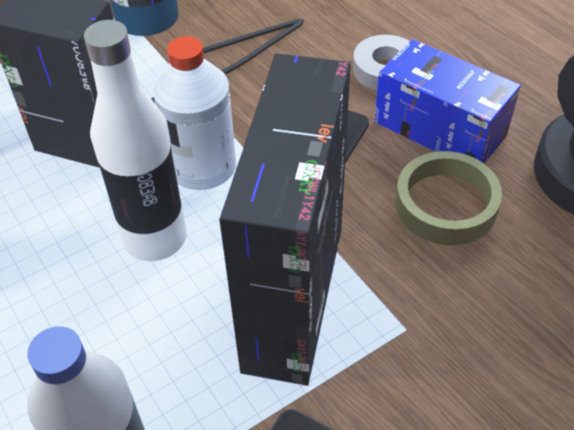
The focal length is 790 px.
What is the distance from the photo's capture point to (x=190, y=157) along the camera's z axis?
73.1cm

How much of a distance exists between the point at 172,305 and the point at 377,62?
353 millimetres

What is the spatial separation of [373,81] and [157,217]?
0.303 meters

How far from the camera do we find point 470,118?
734mm

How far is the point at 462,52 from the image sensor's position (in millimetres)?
889

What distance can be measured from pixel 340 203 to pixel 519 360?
19.4cm

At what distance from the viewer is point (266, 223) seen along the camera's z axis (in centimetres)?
48.3

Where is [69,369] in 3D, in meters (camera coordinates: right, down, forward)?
(-0.120, 0.085, 0.437)

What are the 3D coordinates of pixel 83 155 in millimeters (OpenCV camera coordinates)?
(-201, -59, 780)

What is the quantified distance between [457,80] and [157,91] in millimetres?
283

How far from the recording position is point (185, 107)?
687 millimetres

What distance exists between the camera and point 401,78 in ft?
2.497

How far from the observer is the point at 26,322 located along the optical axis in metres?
0.676

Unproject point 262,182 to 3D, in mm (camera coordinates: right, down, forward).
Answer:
(-15, -21, 504)

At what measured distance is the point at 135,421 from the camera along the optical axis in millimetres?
509

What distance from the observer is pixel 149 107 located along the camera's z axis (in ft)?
1.981

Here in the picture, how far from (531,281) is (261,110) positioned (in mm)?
303

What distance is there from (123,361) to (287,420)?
0.479 ft
